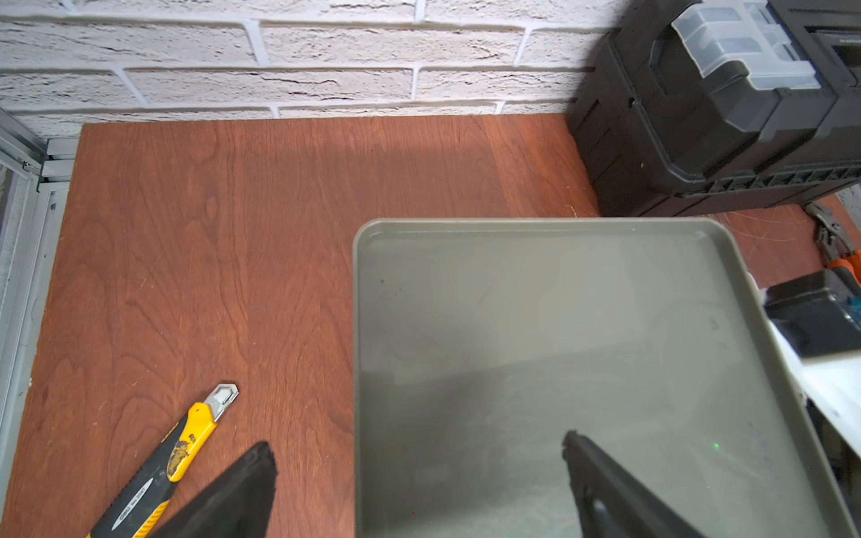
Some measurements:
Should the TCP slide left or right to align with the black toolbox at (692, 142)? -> Right!
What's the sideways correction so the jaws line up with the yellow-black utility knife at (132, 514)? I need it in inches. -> My estimate is 9.5 inches to the left.
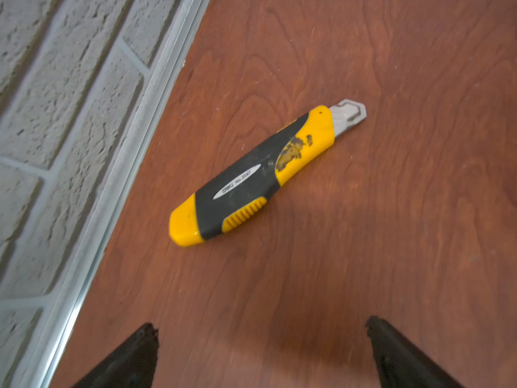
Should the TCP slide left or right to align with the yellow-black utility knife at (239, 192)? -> Left!
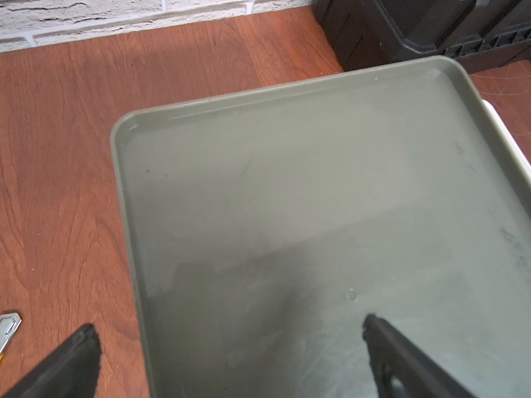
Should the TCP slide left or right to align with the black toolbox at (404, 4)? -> Right!
